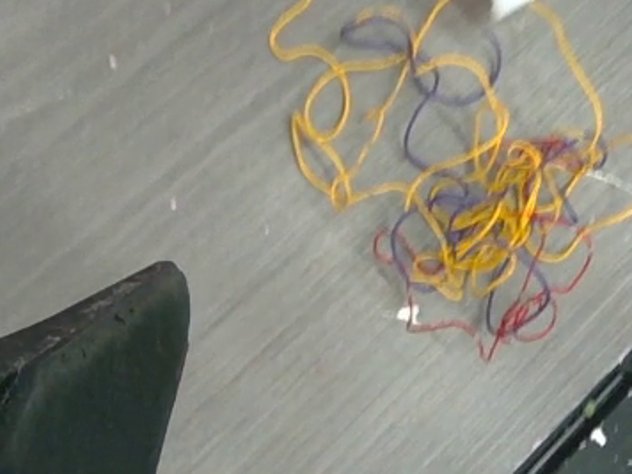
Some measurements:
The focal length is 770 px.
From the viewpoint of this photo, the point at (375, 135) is 391 mm away.
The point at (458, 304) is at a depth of 396 mm.
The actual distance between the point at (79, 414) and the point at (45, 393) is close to 11 mm.
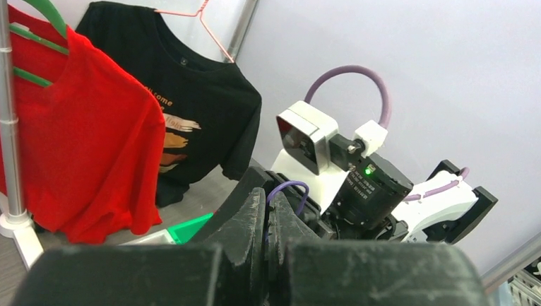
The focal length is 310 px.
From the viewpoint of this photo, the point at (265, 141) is 1093 mm away.
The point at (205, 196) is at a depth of 867 mm.
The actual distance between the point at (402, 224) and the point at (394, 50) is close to 598 mm.
